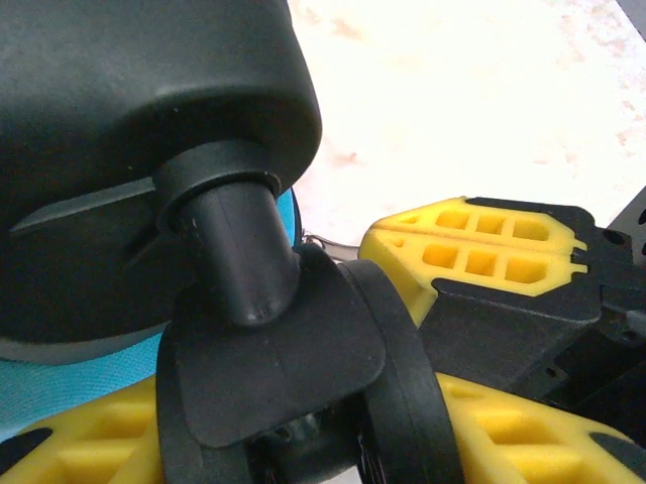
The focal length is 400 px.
Need depth of the spot at x=388, y=304 from the camera. -> 6.9 centimetres
Is the spot at x=596, y=394 or is the spot at x=440, y=395 the farther one from the camera? -> the spot at x=596, y=394
Guess how far the spot at x=467, y=383 is from the lens. -> 8.2 centimetres
